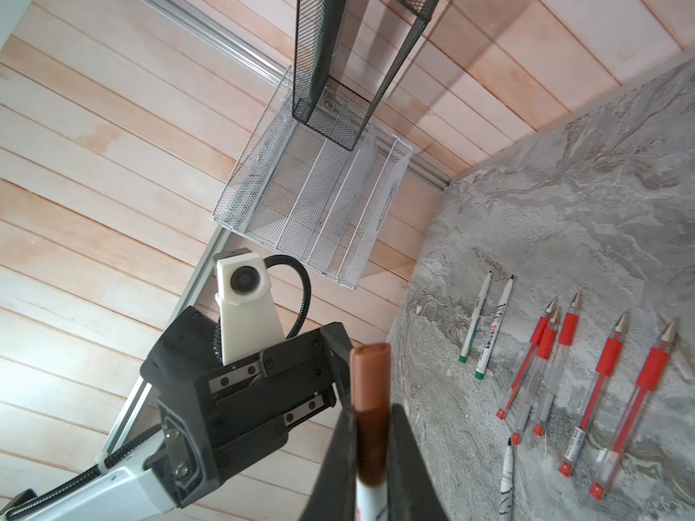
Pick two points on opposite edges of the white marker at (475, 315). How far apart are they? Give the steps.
Actual span: about 13.0 cm
Edge pixels: (462, 361), (489, 271)
Span in pixels = sqrt((489 - 462)^2 + (361 - 271)^2) = 94 px
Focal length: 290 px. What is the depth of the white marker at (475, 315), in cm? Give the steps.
Depth = focal length * actual span / span in pixels = 290 * 13.0 / 94 = 40.1 cm
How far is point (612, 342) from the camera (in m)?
0.245
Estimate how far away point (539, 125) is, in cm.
50.8
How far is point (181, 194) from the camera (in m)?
0.637
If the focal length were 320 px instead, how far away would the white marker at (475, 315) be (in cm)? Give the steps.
Depth = focal length * actual span / span in pixels = 320 * 13.0 / 94 = 44.3 cm
